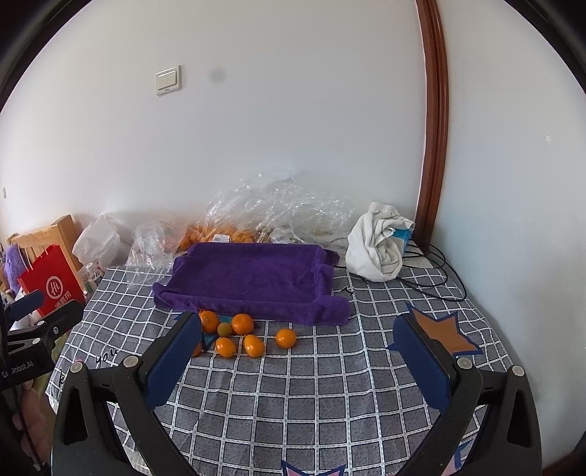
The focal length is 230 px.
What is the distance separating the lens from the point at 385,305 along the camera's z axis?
1.390 feet

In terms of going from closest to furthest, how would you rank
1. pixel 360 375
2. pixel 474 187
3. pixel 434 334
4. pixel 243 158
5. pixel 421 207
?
pixel 360 375, pixel 434 334, pixel 474 187, pixel 243 158, pixel 421 207

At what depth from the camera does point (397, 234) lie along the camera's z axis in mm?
558

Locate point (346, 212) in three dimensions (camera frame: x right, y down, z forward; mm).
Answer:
(138, -104, 620)

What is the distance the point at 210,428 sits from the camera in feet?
0.737

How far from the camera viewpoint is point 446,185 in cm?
56.2

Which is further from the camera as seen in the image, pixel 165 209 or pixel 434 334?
pixel 165 209

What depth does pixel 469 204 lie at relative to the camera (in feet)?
1.538

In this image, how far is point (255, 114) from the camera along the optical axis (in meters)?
0.545

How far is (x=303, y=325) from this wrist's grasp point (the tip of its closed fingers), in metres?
0.286

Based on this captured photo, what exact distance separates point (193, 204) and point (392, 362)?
2.291ft

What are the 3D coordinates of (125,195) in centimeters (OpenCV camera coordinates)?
(-63.7, -20.1, 64.2)

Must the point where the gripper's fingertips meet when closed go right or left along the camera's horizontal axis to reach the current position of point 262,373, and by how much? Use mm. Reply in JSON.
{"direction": "left", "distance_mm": 55}

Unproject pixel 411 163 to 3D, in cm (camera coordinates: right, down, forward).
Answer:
(36.6, -27.4, 61.7)

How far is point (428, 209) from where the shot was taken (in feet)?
2.129

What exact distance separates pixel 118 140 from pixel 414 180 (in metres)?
1.028

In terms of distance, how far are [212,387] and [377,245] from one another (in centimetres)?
44.8

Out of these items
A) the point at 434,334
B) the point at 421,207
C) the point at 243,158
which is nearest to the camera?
the point at 434,334

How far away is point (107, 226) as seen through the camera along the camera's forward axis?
572 millimetres

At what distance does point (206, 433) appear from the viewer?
0.711ft

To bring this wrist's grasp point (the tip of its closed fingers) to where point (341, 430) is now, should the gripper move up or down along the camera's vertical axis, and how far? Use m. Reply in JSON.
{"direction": "down", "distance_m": 0.208}

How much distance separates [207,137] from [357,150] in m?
0.446

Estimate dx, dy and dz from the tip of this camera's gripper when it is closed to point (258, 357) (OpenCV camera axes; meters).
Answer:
(-0.064, 0.141, 0.210)

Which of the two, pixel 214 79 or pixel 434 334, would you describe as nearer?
pixel 434 334

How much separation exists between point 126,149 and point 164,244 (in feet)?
1.303

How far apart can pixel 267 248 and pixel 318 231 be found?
160mm
